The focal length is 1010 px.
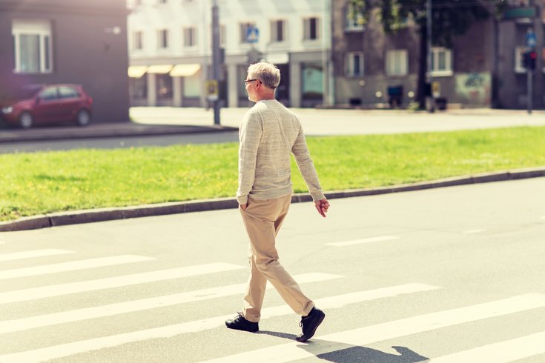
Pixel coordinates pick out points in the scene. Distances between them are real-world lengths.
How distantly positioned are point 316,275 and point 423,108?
1854 inches

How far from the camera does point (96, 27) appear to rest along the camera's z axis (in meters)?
38.2

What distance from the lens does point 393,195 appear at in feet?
51.5

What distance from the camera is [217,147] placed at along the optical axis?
22.5 meters

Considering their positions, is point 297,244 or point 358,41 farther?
point 358,41

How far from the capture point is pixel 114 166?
17953mm

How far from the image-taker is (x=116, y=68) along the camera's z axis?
39062mm

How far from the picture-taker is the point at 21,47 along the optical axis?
3659 cm

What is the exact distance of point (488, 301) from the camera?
25.0ft

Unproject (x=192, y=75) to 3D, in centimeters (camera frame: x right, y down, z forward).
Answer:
(-556, -739, 7044)

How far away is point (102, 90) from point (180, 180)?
2345 centimetres

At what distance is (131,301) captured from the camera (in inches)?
305

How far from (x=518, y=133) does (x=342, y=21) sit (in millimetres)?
35008

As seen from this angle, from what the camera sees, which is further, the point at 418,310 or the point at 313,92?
the point at 313,92

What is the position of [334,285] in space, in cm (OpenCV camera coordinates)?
(51, 85, 828)

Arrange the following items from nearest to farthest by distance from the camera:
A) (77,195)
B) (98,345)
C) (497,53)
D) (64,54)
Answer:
(98,345)
(77,195)
(64,54)
(497,53)

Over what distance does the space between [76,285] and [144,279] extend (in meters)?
0.58

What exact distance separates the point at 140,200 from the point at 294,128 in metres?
7.18

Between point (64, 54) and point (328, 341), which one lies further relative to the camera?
point (64, 54)

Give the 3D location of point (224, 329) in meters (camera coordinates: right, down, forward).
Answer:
(-0.32, 1.00, 6.84)

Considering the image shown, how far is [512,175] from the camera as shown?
18250 millimetres

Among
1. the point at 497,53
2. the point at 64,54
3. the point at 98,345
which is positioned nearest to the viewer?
the point at 98,345

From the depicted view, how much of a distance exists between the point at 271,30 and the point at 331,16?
4502mm
